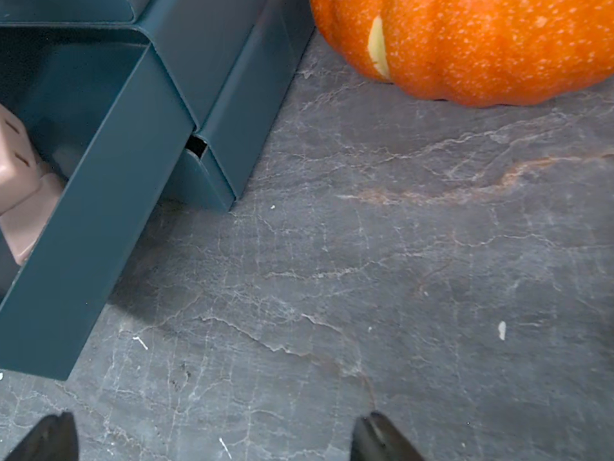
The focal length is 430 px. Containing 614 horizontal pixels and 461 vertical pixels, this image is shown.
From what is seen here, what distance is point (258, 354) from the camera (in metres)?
0.260

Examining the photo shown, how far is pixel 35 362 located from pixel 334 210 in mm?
193

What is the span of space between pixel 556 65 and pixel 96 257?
23.7 centimetres

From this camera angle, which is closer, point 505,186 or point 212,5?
point 212,5

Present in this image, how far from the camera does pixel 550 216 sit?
0.270m

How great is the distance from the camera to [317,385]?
0.816ft

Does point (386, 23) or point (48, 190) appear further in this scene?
point (386, 23)

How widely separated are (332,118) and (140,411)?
22.7 centimetres

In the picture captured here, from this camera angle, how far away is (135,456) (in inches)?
9.64

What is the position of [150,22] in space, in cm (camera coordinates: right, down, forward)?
(-7.1, -8.9, 17.9)

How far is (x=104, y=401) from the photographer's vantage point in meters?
0.261

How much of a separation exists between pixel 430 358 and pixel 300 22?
0.787ft

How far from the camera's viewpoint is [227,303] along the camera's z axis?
27.7 cm

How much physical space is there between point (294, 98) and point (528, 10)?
6.67 inches

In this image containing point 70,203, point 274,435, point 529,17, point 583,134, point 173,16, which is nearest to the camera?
point 70,203

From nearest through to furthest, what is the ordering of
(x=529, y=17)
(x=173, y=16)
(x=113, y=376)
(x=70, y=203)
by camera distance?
(x=70, y=203) < (x=173, y=16) < (x=529, y=17) < (x=113, y=376)

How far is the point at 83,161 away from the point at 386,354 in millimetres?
181

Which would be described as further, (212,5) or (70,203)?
(212,5)

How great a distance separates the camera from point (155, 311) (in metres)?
0.283

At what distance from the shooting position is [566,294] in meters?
0.252

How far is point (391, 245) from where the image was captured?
0.277 meters

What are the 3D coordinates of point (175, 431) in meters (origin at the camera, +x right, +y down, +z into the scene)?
(-0.077, 0.107, 0.248)

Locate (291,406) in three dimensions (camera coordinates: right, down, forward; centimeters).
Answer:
(-1.2, 8.8, 24.6)
